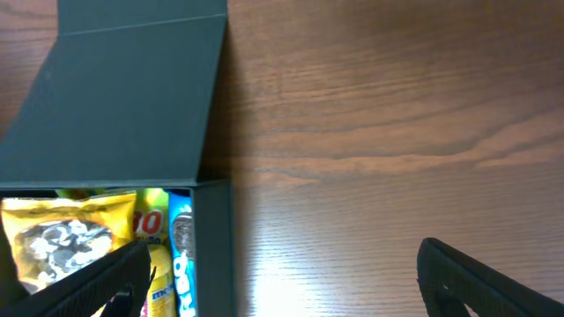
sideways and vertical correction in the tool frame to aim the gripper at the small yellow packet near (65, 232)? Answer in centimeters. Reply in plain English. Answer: The sideways and vertical offset from the gripper's axis to the small yellow packet near (65, 232) is 19.4 centimeters left and 9.7 centimeters down.
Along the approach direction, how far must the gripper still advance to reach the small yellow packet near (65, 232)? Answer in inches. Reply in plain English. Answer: For the fingertips to be even with the small yellow packet near (65, 232), the arm must advance 5.2 inches.
